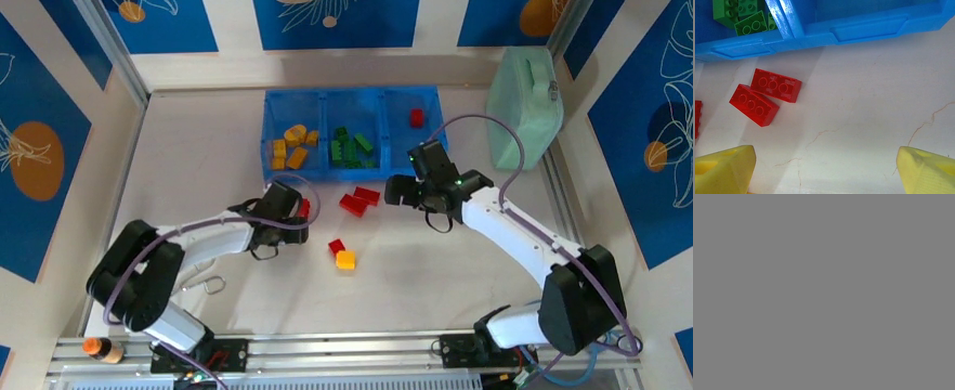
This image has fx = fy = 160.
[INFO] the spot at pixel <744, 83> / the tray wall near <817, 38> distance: 14.6 cm
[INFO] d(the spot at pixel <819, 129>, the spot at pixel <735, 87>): 15.0 cm
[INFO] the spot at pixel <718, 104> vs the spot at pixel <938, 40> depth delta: 6.7 cm
